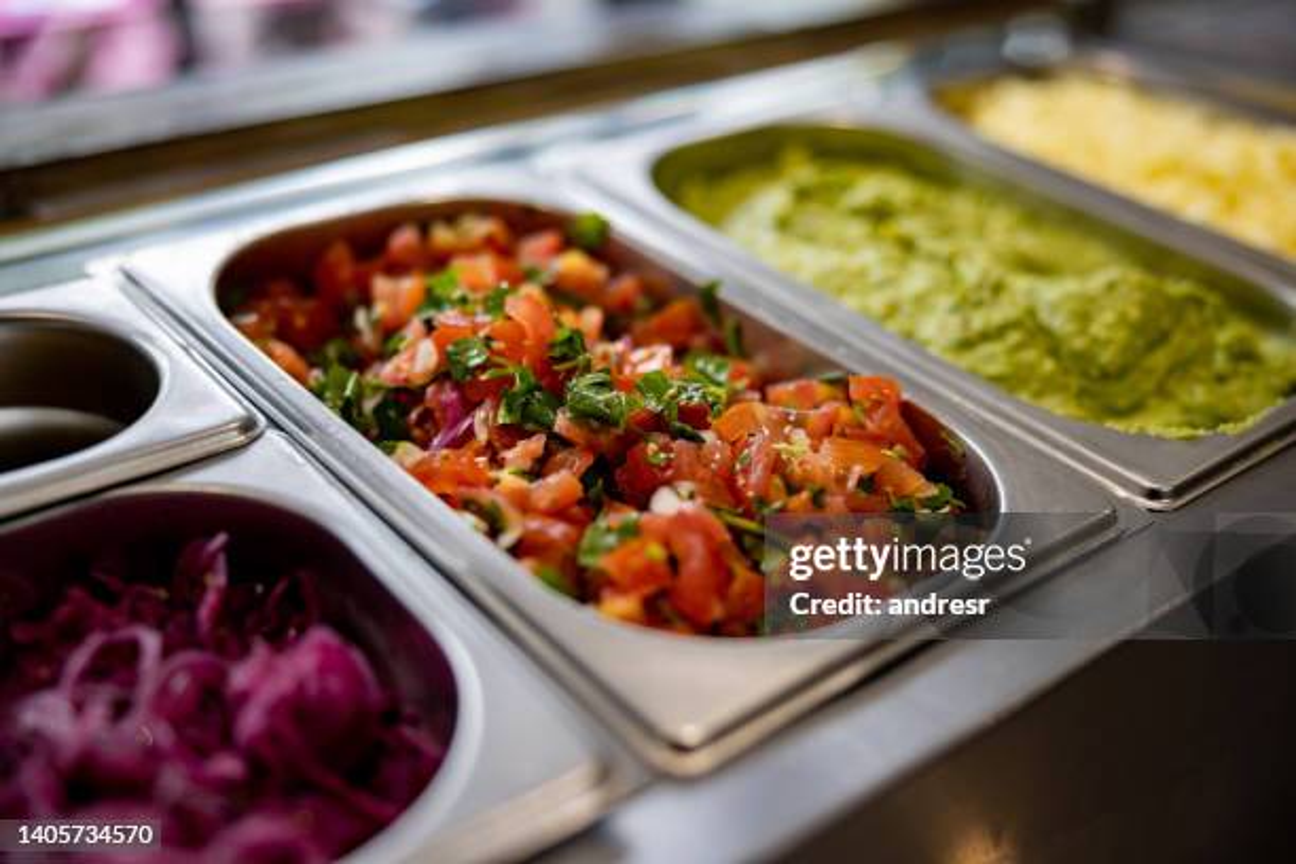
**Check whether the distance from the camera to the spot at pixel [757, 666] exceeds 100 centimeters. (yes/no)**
No

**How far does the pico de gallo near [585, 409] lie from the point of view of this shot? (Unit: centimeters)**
54.6

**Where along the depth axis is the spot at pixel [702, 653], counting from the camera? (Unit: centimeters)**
45.7

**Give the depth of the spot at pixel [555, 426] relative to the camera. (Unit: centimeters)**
54.6

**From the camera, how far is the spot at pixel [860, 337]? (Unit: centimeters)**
61.4

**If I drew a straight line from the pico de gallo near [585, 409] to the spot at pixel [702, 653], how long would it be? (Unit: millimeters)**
113

